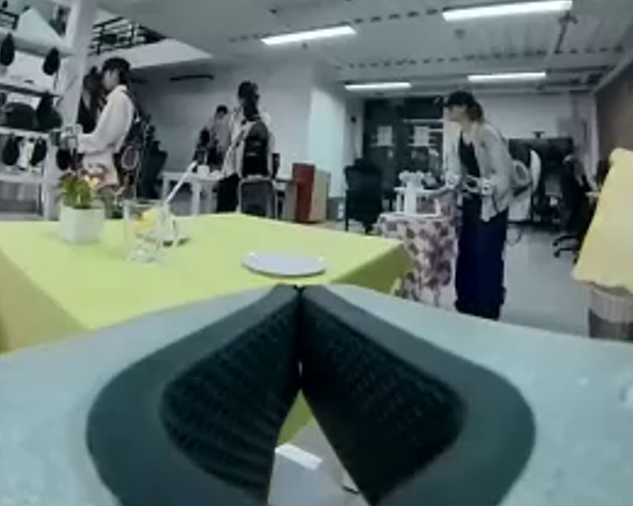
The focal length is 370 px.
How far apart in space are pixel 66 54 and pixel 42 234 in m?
3.49

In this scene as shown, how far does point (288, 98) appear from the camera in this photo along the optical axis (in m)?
5.02

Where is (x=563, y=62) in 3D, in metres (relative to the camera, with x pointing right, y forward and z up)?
(3.860, 4.507, 2.571)

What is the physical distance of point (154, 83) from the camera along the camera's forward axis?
5507 millimetres

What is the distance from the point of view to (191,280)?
57.1cm

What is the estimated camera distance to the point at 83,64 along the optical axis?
10.477 feet

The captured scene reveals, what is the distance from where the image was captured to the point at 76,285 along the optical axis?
466 millimetres

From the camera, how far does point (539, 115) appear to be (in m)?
5.01

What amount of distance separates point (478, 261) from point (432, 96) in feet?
12.61

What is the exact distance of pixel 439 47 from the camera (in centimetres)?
464.8

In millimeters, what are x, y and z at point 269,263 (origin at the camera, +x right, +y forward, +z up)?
(-85, 691, -21)

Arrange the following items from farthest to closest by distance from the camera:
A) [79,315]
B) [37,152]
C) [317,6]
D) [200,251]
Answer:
[317,6]
[37,152]
[200,251]
[79,315]

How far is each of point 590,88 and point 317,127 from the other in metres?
4.47

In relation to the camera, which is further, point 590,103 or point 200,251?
point 590,103

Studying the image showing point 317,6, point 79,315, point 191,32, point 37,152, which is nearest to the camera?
point 79,315

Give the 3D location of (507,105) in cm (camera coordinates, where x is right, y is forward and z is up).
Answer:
(307.5, 515.4, 211.4)

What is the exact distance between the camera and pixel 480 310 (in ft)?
7.47

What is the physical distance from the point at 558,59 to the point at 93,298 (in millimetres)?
6347

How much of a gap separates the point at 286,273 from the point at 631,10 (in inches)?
194.86

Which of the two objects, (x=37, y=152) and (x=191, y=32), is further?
(x=191, y=32)

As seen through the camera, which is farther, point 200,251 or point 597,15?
point 597,15

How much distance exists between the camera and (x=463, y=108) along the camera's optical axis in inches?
79.61

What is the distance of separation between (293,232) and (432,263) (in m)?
1.60
